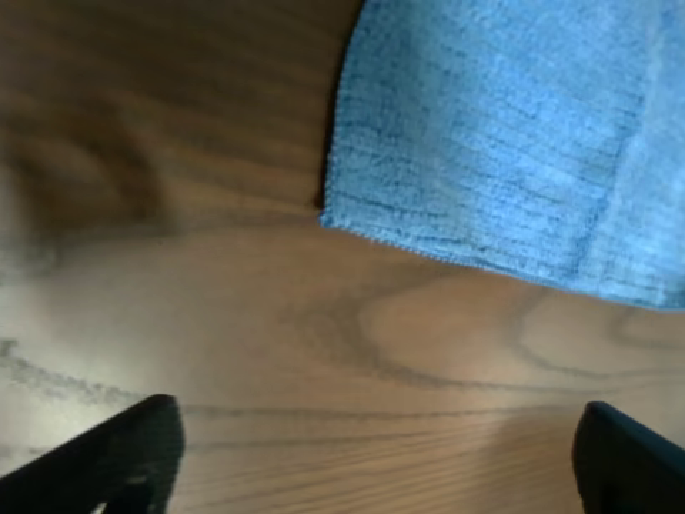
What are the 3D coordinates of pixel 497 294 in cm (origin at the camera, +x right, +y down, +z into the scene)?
(7.2, 1.7, 20.9)

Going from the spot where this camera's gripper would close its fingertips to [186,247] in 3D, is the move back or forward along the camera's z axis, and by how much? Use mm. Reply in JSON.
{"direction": "forward", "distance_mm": 45}

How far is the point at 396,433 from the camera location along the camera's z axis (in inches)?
8.06

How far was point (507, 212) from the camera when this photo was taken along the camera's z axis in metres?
0.191

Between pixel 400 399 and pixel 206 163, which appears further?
pixel 400 399

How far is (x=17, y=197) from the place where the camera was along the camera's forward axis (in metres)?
0.118

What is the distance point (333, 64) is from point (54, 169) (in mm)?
82

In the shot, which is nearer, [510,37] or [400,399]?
[510,37]

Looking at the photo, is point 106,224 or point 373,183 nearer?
point 106,224

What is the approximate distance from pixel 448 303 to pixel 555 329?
0.082 meters

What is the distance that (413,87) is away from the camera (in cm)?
15.4

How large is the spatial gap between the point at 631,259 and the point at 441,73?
6.49 inches

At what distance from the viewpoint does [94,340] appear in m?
0.136

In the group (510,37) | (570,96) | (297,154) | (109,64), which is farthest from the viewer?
(570,96)

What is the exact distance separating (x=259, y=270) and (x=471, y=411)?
13.7 cm

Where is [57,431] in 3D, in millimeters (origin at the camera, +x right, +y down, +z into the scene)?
(-82, 51, 140)

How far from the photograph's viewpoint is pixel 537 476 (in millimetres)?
274

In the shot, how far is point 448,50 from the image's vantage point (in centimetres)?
15.8

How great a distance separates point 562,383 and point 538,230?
108 millimetres

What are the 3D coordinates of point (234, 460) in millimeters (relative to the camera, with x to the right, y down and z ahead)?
(-39, 74, 170)

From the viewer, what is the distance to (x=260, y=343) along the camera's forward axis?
6.33 inches

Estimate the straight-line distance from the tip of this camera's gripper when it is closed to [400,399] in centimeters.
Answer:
11.0

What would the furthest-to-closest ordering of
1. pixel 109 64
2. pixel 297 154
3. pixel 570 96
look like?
pixel 570 96, pixel 297 154, pixel 109 64

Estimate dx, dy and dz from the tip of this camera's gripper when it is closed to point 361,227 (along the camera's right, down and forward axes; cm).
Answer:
(0.1, -4.4, 6.3)

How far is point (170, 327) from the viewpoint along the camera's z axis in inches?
5.71

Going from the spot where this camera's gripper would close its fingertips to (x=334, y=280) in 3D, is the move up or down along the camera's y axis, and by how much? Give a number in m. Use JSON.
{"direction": "up", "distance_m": 0.025}
